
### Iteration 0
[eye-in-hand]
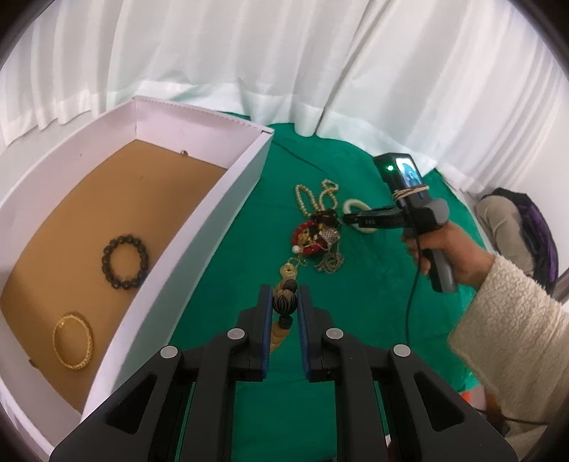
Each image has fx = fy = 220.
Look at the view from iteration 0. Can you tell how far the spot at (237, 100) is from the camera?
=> ~49.6 centimetres

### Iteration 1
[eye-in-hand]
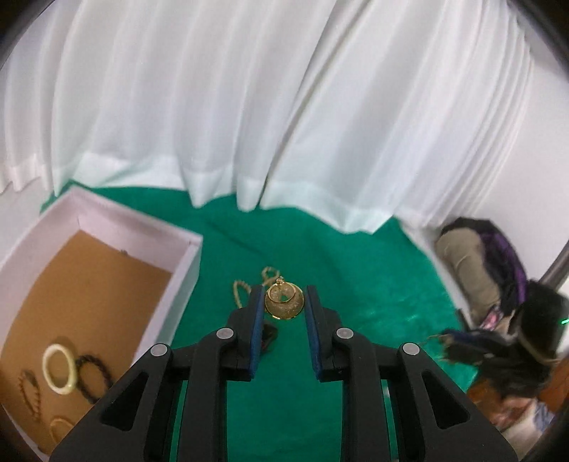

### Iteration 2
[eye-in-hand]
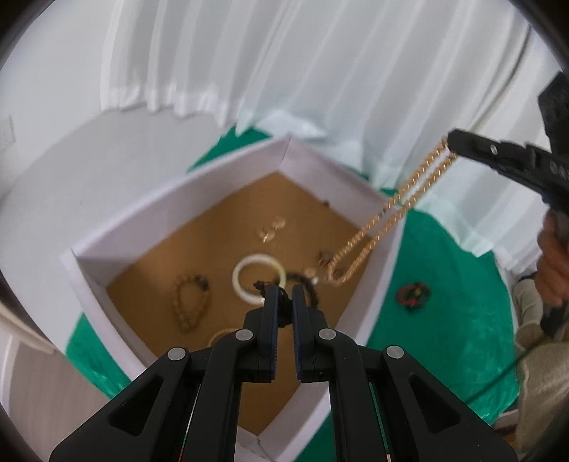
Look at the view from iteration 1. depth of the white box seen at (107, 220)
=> ~29.6 centimetres
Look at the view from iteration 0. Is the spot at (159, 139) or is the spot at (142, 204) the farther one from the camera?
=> the spot at (159, 139)
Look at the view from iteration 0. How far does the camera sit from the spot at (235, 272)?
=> ~26.5 centimetres
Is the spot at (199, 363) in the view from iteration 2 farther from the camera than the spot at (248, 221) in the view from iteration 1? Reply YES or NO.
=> NO
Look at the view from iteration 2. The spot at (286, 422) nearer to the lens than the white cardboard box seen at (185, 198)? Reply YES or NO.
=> YES
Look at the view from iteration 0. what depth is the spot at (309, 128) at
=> ~53.1 centimetres
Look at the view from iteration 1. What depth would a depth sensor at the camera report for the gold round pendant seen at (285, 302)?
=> ~11.2 centimetres
